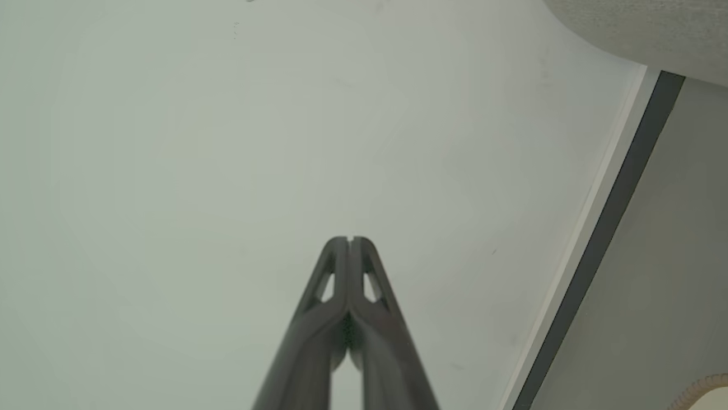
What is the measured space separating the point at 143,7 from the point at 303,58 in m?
0.195

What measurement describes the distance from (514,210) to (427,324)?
0.262m

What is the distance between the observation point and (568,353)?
76.3cm

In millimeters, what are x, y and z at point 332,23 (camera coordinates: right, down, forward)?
(-41, -223, 502)

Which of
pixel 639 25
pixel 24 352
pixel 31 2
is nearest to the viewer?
pixel 639 25

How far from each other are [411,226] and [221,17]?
39.1 centimetres

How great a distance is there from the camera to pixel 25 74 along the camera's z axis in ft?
1.604

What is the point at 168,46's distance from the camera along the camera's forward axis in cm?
49.5

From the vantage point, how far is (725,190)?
0.495 metres

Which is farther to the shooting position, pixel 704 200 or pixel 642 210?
pixel 642 210

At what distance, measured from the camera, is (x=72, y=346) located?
0.692 meters

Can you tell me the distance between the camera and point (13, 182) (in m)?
0.548

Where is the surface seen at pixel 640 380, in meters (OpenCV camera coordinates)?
(0.418, 0.266, 0.593)

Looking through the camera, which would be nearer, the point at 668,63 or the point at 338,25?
the point at 668,63

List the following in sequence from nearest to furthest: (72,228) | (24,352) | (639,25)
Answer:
1. (639,25)
2. (72,228)
3. (24,352)

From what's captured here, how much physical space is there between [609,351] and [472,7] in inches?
22.99

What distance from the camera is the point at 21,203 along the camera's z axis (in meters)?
0.562

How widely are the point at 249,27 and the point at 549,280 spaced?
63.0 cm

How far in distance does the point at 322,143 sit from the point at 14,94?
1.318ft

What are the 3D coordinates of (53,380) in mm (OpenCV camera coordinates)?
(-599, 337, 722)

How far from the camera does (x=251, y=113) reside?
0.542 meters

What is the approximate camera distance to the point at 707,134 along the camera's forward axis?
0.529m

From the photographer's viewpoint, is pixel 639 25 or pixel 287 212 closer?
pixel 639 25
